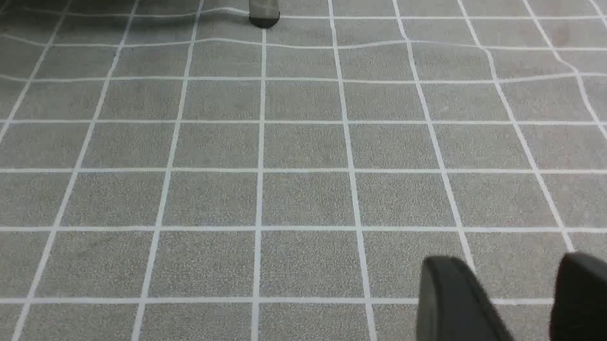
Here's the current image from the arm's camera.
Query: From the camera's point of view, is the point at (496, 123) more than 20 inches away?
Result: no
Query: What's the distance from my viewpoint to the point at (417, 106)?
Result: 13.7 inches
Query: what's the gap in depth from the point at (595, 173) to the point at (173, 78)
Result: 2.0 inches
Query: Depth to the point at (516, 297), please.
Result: 10.1 inches
